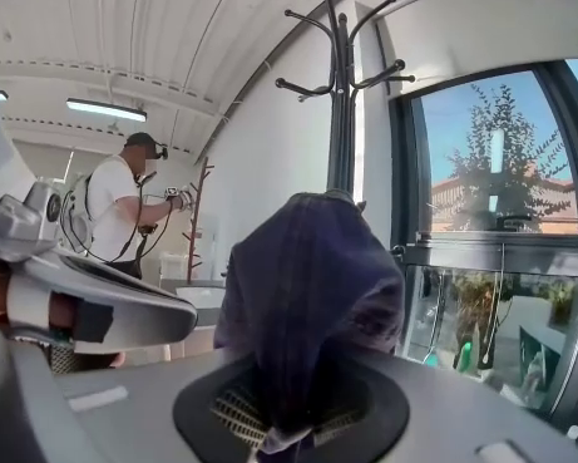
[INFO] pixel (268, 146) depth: 1115 mm
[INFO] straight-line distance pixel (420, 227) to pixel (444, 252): 130 mm
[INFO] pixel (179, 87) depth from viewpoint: 1867 mm
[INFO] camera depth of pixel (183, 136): 2891 mm
